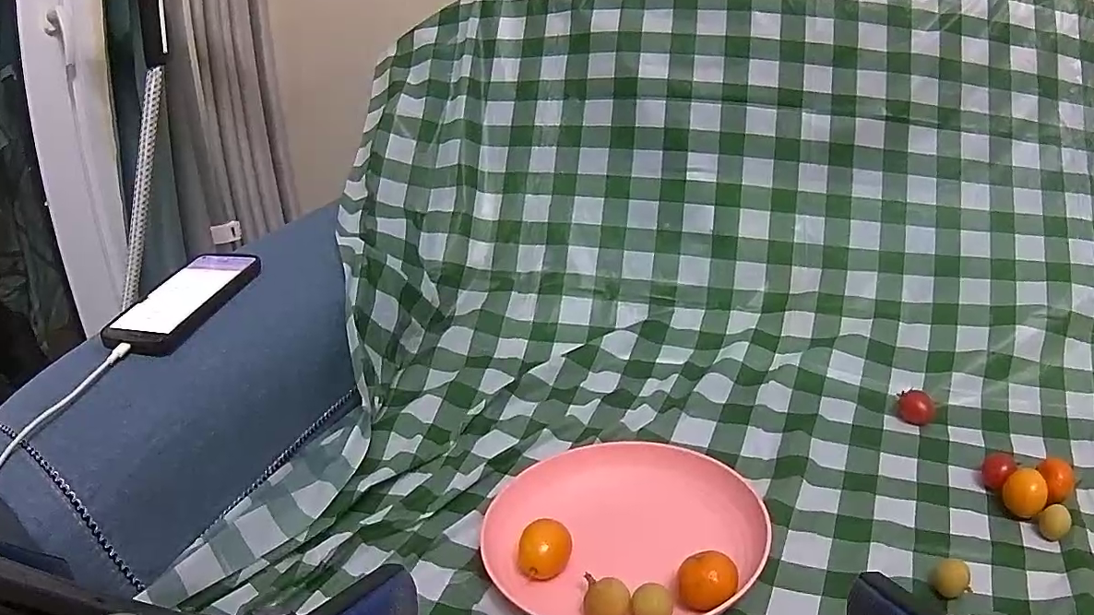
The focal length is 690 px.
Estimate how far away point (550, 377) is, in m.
0.67
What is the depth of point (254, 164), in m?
1.00
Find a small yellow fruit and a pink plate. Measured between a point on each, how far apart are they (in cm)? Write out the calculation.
Small yellow fruit: at (950, 575), depth: about 41.6 cm
Pink plate: at (637, 504), depth: about 51.6 cm
Gap in the image plane: about 21.1 cm
Depth gap = 51.6 - 41.6 = 10.0 cm
Distance = sqrt(gap in the image plane^2 + depth gap^2) = sqrt(21.1^2 + 10.0^2) = 23.3 cm
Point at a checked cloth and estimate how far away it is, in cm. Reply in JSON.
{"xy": [704, 201], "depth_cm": 73.3}
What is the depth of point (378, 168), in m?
0.71
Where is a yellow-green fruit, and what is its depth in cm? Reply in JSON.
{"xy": [606, 600], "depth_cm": 41.4}
